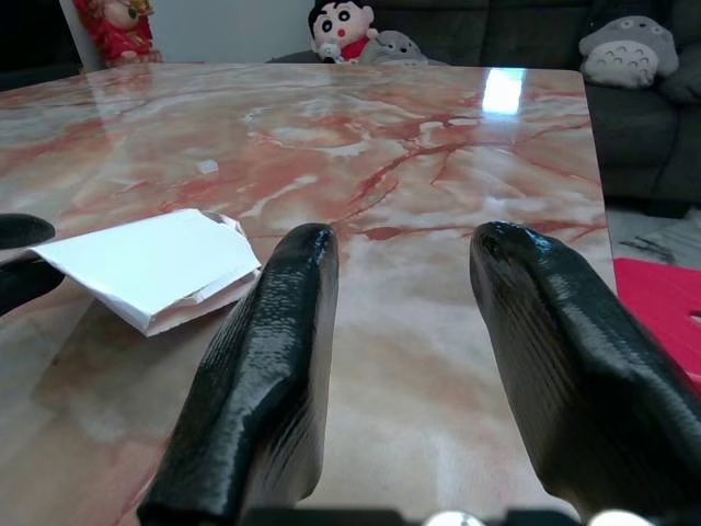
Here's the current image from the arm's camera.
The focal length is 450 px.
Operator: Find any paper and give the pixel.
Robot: (x=164, y=264)
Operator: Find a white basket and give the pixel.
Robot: I can't see the white basket here.
